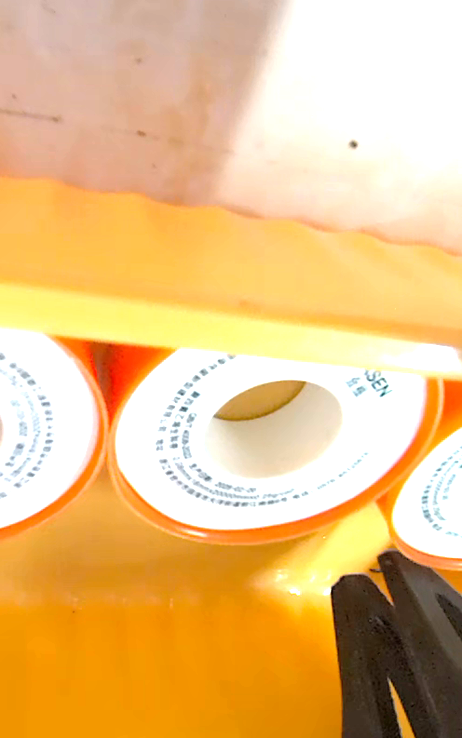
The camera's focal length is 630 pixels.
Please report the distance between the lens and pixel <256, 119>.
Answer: 12.5 centimeters.
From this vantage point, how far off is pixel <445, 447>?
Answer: 15.9 centimeters.
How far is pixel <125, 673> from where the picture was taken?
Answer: 19.9 centimeters.
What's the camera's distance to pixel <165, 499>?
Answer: 15.1 centimeters.
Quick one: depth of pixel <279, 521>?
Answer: 16.4 centimeters.
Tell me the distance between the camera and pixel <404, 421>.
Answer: 15.0 centimeters.
